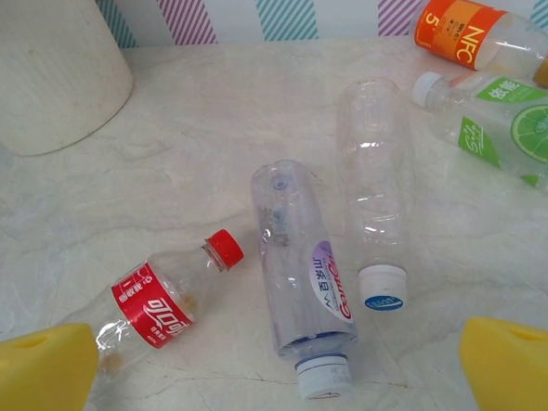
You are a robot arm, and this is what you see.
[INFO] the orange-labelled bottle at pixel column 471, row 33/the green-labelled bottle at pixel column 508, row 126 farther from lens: orange-labelled bottle
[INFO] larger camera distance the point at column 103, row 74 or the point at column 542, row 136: point at column 103, row 74
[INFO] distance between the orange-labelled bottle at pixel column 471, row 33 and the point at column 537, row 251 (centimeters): 23.0
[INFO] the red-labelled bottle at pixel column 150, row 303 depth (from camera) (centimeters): 25.3
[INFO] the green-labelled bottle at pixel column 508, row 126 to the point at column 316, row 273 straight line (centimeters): 19.1
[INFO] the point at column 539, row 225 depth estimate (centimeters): 27.9
